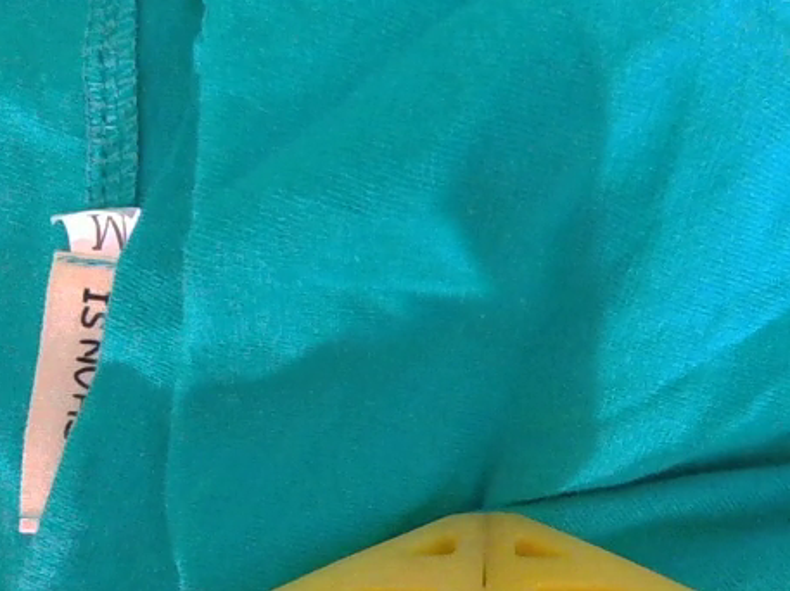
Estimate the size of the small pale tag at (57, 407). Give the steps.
True span ≈ 3.8 cm
Edges: (34, 532), (85, 256)
Apparent span = √((85 - 34)² + (532 - 256)²) = 281 px
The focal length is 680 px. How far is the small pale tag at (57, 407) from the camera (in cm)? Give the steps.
Distance = focal length × true span / apparent span = 680 × 3.8 / 281 = 9.2 cm
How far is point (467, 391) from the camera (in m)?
0.092
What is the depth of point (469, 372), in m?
0.092
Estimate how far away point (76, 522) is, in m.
0.090
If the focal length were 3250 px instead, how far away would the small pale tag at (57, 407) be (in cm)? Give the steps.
Distance = focal length × true span / apparent span = 3250 × 3.8 / 281 = 44.0 cm
